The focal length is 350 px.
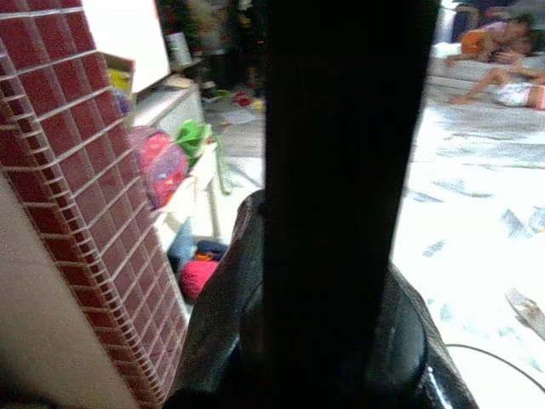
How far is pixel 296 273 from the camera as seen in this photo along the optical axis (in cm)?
5.5

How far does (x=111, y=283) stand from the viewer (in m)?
0.530

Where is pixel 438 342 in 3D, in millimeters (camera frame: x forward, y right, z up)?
(65, 31, -27)

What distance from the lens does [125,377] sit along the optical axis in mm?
672

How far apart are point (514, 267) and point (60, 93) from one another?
1.258m

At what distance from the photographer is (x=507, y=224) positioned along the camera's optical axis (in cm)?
124.5

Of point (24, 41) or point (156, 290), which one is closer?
point (24, 41)

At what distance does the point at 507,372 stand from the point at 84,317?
37.14 inches

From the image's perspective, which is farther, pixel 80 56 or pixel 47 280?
pixel 47 280

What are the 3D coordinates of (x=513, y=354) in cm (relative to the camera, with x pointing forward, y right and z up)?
(86.0, 60.1, -38.1)

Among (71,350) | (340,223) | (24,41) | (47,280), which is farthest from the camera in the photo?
(71,350)

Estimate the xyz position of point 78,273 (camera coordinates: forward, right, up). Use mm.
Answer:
(507, -289, -103)

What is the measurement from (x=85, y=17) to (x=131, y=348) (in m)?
0.526

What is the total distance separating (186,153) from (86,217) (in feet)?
1.773

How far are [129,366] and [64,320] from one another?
145mm

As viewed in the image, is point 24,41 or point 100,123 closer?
point 24,41

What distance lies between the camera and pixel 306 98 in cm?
4.8

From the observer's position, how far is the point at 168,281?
717mm

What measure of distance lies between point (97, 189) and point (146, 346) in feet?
1.041

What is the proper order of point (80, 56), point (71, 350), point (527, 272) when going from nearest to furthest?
point (80, 56), point (71, 350), point (527, 272)

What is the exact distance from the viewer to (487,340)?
0.895m

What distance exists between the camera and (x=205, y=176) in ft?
3.320

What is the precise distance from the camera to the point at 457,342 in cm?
89.5
